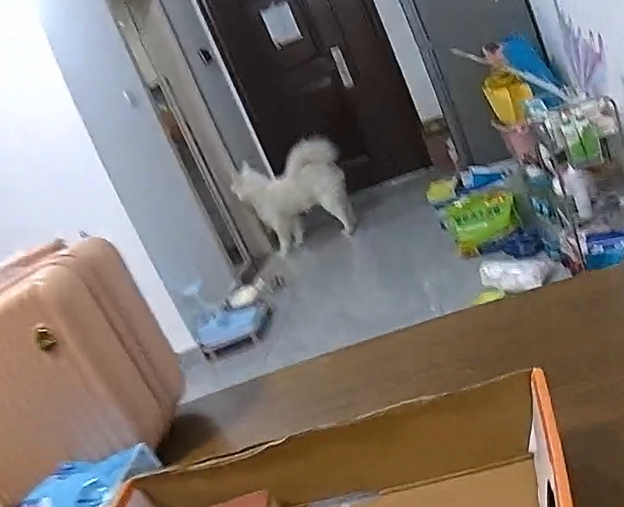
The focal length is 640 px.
Prompt: Distance of pixel [166, 154] from the lens (cm)? A rough figure will do. Spell it out.
Response: Three hundred forty-two centimetres.

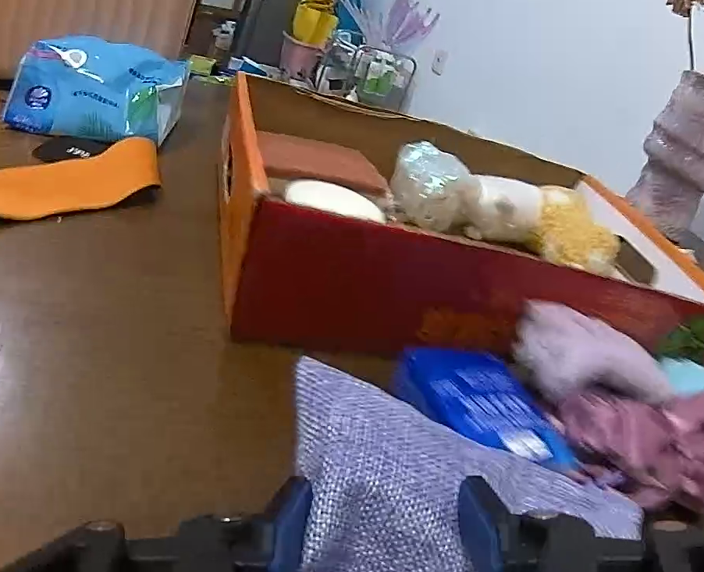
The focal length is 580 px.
Prompt: Distance of pixel [141, 109] from the lens (cm)? A rough figure will do. Spell it out.
Response: Thirty-eight centimetres.

